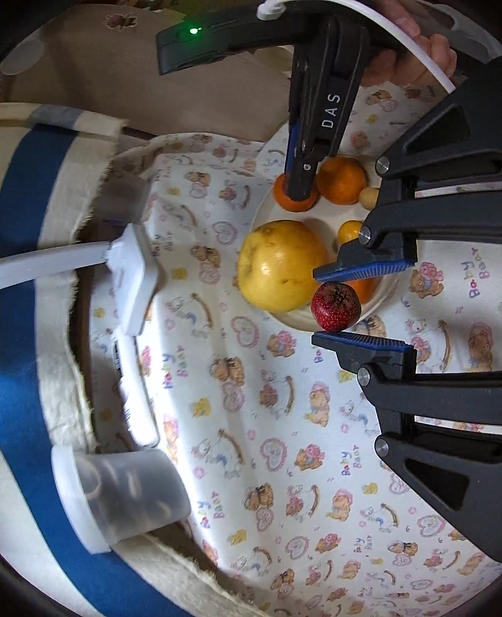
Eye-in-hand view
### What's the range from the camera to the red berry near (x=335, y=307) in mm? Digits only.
108

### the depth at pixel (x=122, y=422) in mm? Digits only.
224

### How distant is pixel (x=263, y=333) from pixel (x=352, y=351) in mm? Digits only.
180

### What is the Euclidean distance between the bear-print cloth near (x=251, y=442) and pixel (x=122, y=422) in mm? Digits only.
157

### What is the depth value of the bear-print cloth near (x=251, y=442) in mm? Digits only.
197

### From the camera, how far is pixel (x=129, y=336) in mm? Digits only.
219

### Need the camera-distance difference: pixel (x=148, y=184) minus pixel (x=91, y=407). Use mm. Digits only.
60

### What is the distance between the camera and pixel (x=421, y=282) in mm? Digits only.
166

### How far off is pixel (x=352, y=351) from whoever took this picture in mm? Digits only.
84

